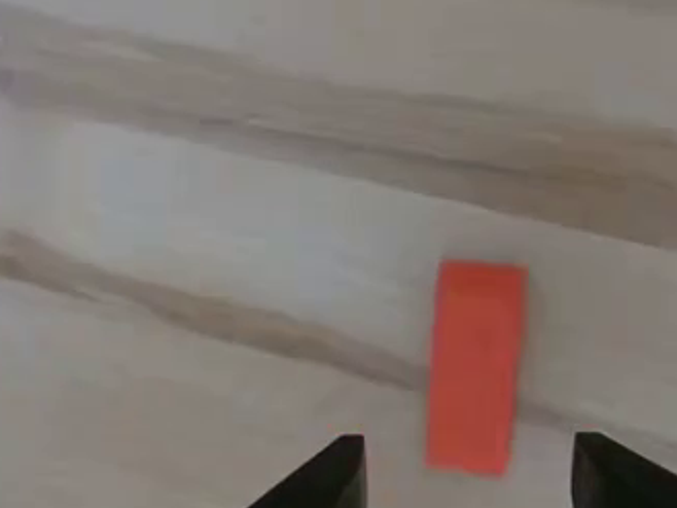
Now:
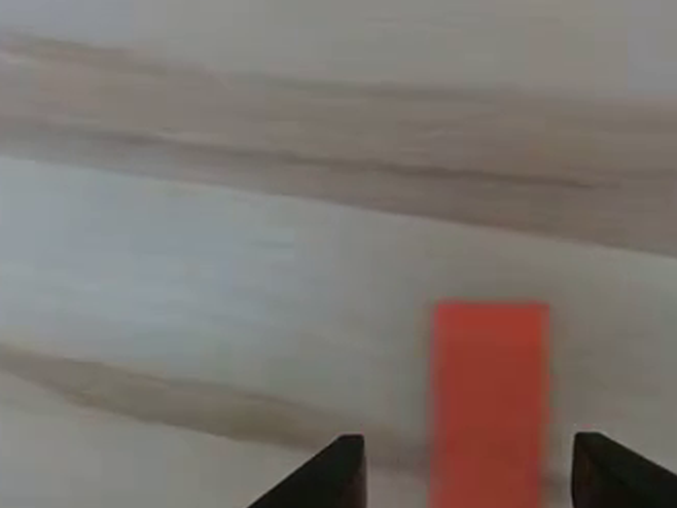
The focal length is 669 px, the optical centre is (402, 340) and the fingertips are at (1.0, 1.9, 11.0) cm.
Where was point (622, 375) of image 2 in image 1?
[582, 324]
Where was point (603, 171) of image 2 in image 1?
[578, 170]
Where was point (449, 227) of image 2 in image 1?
[456, 204]
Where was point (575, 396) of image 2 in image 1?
[545, 338]
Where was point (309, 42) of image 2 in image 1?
[361, 54]
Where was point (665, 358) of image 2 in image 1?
[617, 316]
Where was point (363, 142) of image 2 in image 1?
[395, 136]
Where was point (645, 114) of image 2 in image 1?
[612, 128]
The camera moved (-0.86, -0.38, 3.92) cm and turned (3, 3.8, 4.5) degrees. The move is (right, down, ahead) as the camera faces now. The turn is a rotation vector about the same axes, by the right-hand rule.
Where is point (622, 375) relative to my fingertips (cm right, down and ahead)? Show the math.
In image 1: (582, 324)
Lens distortion: small
Corrected for the turn = (582, 324) rotated by (-3, -3.8, -4.5) degrees = (535, 347)
Parallax in x = 535 - 622 = -87 px
Pixels from centre = 535 - 402 = 133 px
Depth = (focal length * move right - pixels from centre * move ahead) / parallax = (669 * (-0.86) - 133 * 3.92) / (-87) = (-575.34 - 521.36) / (-87) = -1096.7 / (-87) = 12.6 cm
Right of the camera = (x - centre x) * depth / focal length = (622 - 402) * 12.6 / 669 = 4.1 cm
Down from the camera = (y - centre y) * depth / focal length = (375 - 340) * 12.6 / 669 = 0.7 cm
Offset = (right, down, depth) - fingertips = (4.1, 0.7, 12.6) - (1.0, 1.9, 11.0) = (3.1, -1.2, 1.6) cm
Would closing now pinch that exact spot? no
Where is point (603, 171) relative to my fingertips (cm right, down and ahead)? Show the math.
In image 1: (578, 170)
Lens distortion: small
Corrected for the turn = (578, 170) rotated by (-3, -3.8, -4.5) degrees = (517, 198)
Parallax in x = 517 - 603 = -86 px
Pixels from centre = 517 - 402 = 115 px
Depth = (focal length * move right - pixels from centre * move ahead) / parallax = (669 * (-0.86) - 115 * 3.92) / (-86) = (-575.34 - 450.8) / (-86) = -1026.14 / (-86) = 11.9 cm
Right of the camera = (x - centre x) * depth / focal length = (603 - 402) * 11.9 / 669 = 3.6 cm
Down from the camera = (y - centre y) * depth / focal length = (171 - 340) * 11.9 / 669 = -3.0 cm
Offset = (right, down, depth) - fingertips = (3.6, -3.0, 11.9) - (1.0, 1.9, 11.0) = (2.6, -4.9, 0.9) cm
Would closing now pinch that exact spot? no
